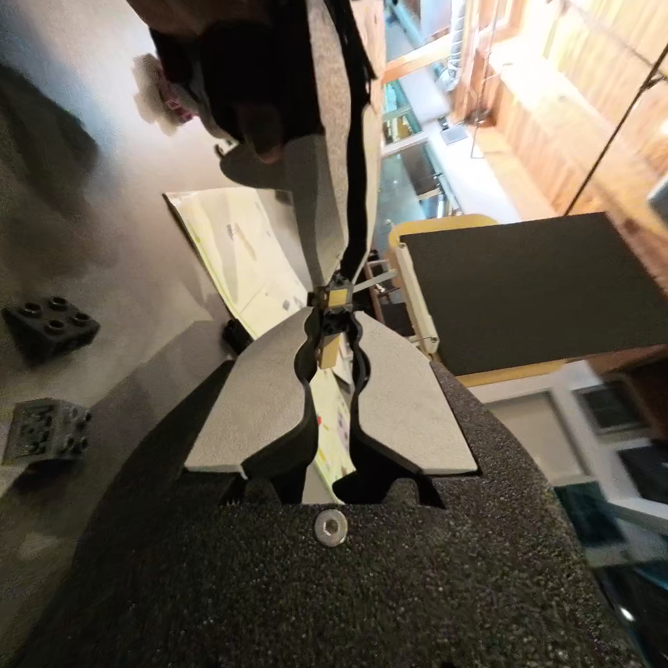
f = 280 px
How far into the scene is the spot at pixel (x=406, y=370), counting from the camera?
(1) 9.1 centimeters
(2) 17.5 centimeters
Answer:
(1)
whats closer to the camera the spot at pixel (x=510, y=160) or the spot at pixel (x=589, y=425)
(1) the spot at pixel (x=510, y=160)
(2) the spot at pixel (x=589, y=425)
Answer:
(2)
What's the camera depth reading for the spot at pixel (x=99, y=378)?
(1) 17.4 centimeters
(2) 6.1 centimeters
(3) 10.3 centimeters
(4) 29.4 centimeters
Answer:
(3)
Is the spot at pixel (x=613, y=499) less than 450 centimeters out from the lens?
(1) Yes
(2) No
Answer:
(1)
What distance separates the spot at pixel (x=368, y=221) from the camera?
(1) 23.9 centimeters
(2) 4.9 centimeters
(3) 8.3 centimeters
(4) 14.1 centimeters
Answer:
(4)
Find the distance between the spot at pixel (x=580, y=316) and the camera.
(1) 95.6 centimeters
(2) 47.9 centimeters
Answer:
(2)
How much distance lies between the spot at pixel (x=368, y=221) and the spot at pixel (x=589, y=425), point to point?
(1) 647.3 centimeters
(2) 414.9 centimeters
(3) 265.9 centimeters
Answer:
(2)
